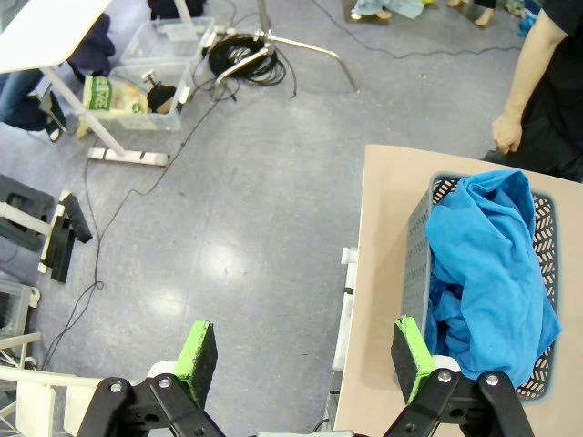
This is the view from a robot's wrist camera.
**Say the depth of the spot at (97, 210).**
149.7 centimeters

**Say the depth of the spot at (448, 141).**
150.2 centimeters

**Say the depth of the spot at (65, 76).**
184.1 centimeters

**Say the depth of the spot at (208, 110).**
161.2 centimeters

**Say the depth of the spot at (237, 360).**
126.9 centimeters

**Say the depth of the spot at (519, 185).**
36.2 centimeters

